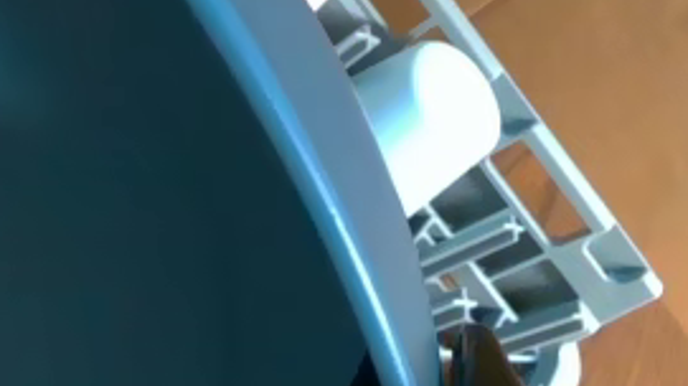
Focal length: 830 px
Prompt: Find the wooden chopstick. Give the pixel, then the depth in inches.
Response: No wooden chopstick in this image.

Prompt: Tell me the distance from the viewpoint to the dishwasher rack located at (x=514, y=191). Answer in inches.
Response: 16.4

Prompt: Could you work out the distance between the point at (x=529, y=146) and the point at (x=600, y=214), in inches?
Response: 2.0

